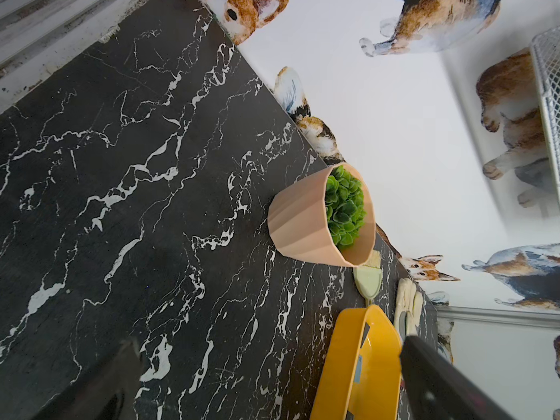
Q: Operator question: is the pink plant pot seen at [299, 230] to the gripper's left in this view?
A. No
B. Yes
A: A
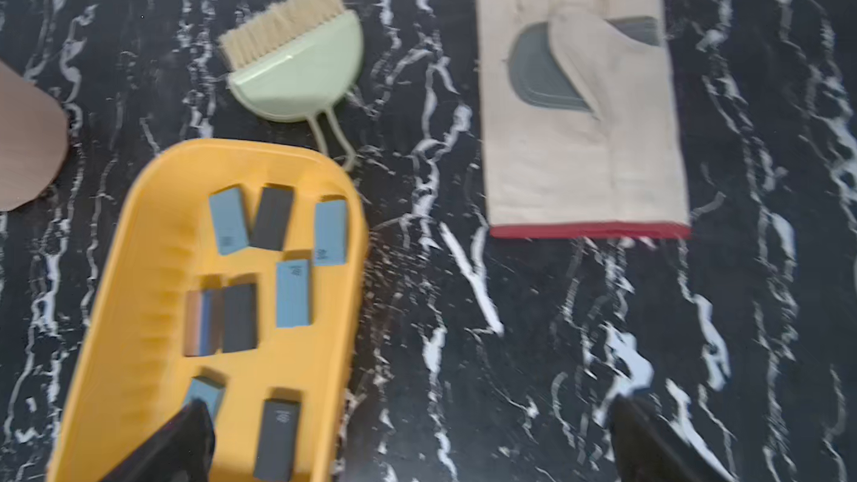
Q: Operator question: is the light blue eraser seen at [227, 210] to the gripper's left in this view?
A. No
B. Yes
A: B
